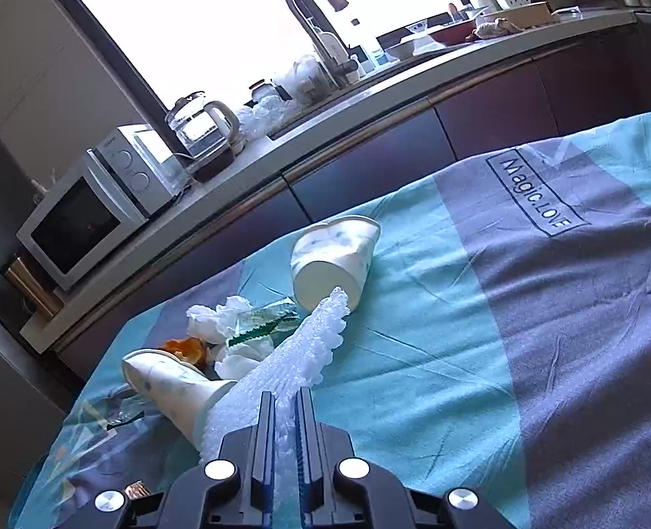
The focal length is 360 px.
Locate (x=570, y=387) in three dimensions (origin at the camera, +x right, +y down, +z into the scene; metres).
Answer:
(0.123, 0.053, 0.135)

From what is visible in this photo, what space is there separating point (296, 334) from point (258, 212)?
0.541m

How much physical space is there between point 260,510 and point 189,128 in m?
1.118

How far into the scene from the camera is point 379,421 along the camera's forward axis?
0.184 meters

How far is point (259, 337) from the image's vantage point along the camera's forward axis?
0.261 metres

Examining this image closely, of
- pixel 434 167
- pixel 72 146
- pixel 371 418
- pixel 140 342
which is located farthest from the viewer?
pixel 72 146

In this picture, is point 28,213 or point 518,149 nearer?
point 518,149

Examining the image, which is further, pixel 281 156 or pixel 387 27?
pixel 387 27

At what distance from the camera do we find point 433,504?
0.065 m

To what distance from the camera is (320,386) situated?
0.231 m

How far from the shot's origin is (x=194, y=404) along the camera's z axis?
191mm

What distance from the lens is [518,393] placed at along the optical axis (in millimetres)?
154

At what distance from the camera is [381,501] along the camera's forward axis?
60 millimetres

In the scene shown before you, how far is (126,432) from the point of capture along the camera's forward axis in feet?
0.956

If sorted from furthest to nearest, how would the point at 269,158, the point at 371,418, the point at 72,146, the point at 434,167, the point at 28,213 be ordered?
the point at 72,146 → the point at 28,213 → the point at 434,167 → the point at 269,158 → the point at 371,418

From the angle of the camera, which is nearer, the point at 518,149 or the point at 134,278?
the point at 518,149

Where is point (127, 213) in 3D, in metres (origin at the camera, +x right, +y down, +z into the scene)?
(-0.478, -0.140, 0.765)

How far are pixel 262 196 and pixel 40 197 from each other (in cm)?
82.4

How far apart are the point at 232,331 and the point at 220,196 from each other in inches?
16.25

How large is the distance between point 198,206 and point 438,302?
0.536m

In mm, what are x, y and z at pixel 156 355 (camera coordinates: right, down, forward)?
(-126, 66, 236)

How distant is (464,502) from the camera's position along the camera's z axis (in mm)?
59

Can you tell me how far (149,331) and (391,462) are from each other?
42.1 centimetres
